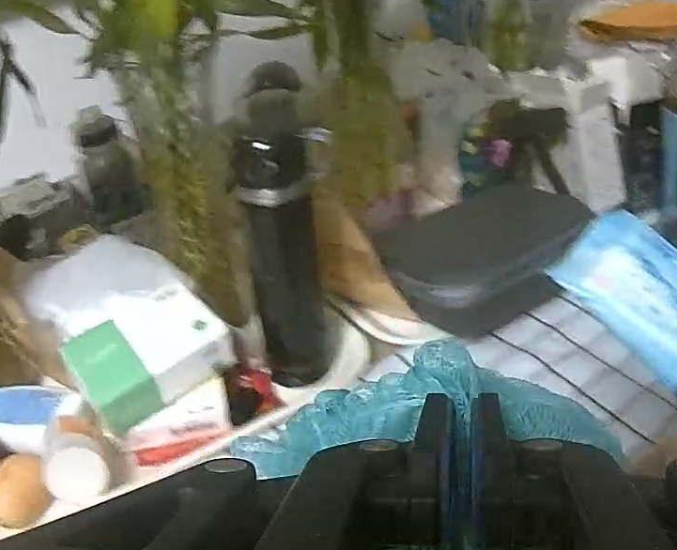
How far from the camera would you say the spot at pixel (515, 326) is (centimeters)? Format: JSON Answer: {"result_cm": 67.1}
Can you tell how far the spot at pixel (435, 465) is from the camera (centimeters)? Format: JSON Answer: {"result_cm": 10.4}
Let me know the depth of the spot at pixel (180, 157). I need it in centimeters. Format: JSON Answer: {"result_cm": 63.6}
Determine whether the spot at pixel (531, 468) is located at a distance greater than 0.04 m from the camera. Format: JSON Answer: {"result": true}
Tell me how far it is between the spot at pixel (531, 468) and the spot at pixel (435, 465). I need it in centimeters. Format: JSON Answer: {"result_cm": 1.5}
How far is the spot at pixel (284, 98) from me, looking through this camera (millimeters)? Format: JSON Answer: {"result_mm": 978}
